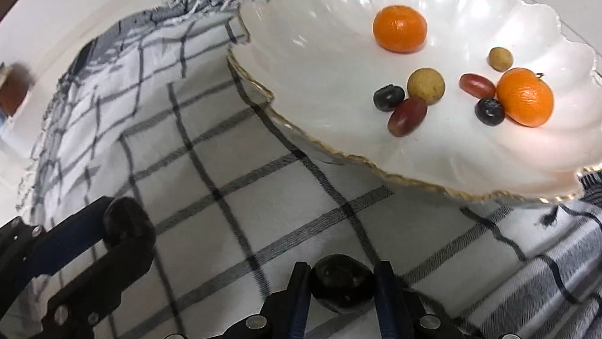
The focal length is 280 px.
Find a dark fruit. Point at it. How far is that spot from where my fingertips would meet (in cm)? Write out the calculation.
Where the fingertips would meet: pixel (344, 271), depth ≈ 12.9 cm
Dark fruit: pixel (341, 282), depth ≈ 10.6 cm
Ahead = object depth - fingertip depth = 10.6 - 12.9 = -2.3 cm
Right of the fingertips ≈ -0.1 cm
Down from the fingertips ≈ -0.2 cm
Straight-line distance = √(ahead² + right² + down²) = √((-2.3)² + (-0.1)² + (-0.2)²) = 2.3 cm
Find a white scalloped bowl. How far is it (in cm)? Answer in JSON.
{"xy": [314, 57], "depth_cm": 20.2}
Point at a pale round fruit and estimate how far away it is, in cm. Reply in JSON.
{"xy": [427, 83], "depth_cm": 16.8}
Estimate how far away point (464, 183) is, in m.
0.152
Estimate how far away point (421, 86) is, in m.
0.170
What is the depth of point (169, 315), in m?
0.136
